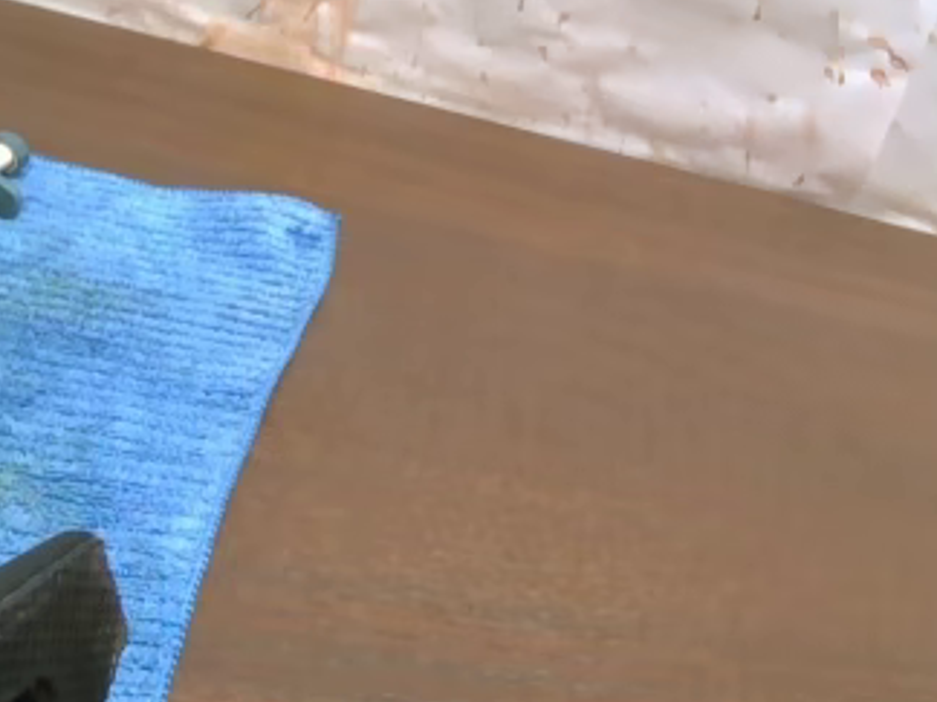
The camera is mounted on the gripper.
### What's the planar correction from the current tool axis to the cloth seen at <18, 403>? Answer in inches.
It's 7.3 in left and 4.4 in down.

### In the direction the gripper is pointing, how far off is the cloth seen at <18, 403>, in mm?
Approx. 171 mm.

